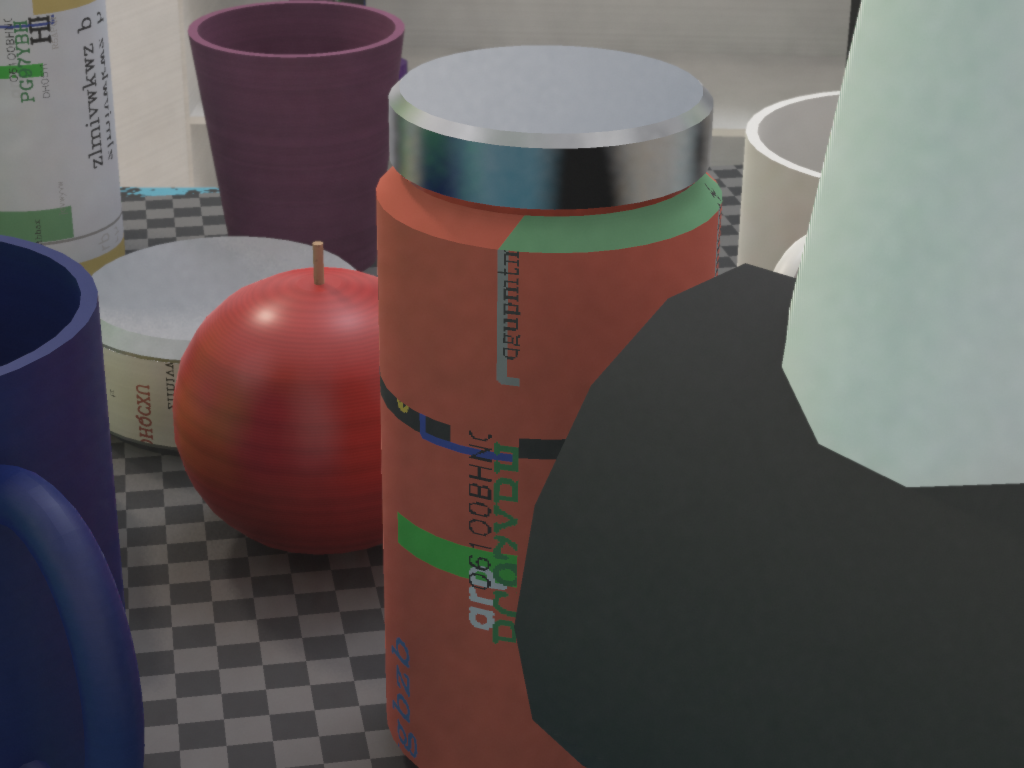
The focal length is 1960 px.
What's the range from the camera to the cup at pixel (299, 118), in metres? 0.613 meters.
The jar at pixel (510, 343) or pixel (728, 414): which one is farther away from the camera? The jar at pixel (510, 343).
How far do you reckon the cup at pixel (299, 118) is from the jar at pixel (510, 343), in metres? 0.286 meters.
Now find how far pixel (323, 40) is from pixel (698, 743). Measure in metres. 0.446 meters.
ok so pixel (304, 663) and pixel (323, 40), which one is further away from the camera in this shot Pixel (323, 40).
